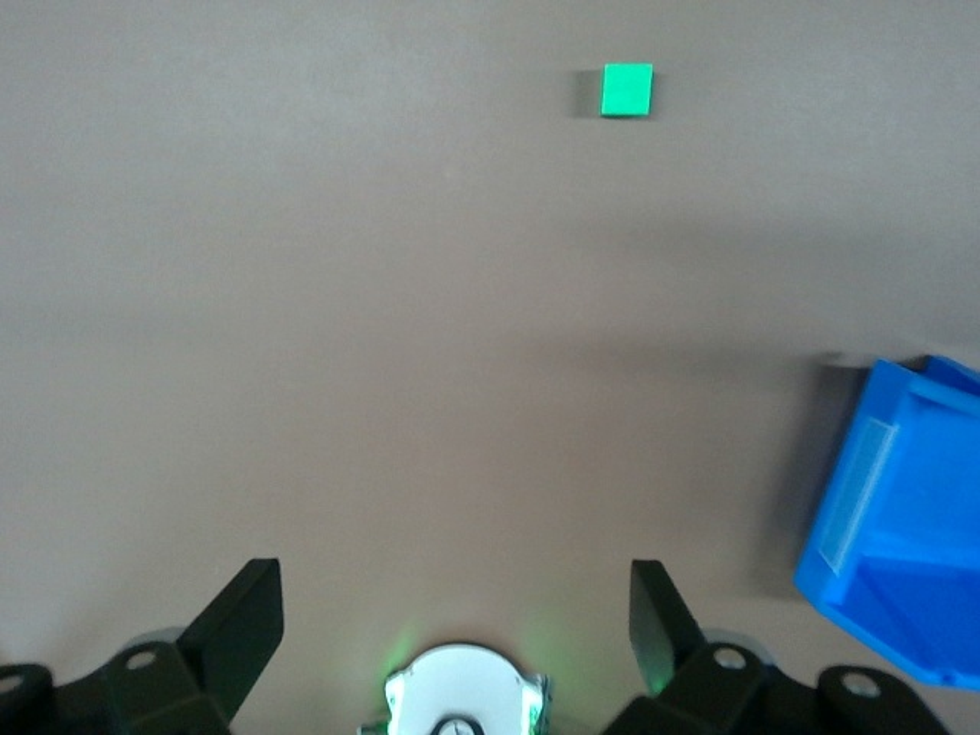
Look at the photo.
What about the green cube at (628, 83), within 200 millimetres of the jaw tips? -> no
